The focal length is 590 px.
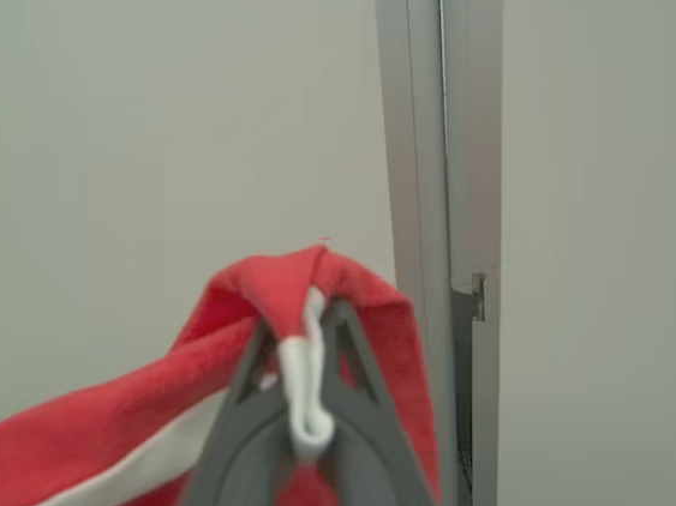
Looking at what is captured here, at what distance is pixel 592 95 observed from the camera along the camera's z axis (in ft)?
1.134

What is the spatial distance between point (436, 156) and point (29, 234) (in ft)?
1.126

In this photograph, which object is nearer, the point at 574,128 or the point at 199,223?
the point at 574,128

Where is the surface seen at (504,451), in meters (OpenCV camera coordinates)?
(0.124, 0.148, 0.436)

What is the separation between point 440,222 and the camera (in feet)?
1.292

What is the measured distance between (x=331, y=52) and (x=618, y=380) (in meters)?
0.287

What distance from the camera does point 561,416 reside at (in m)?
0.415

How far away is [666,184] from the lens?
1.147 ft

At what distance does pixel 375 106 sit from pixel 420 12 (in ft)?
0.197

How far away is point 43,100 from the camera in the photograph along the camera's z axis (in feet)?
1.445

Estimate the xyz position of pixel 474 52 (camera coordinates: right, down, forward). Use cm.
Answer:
(8.0, -11.9, 35.4)

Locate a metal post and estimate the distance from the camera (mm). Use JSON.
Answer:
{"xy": [432, 157], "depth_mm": 381}

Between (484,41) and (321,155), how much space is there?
0.122m

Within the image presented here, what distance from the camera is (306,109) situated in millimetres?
391

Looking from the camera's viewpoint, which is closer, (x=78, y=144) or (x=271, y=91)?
(x=271, y=91)

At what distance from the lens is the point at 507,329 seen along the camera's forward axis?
40.5cm

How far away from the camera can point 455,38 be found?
0.355m

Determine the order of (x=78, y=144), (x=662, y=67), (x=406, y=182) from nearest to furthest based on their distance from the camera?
(x=662, y=67), (x=406, y=182), (x=78, y=144)
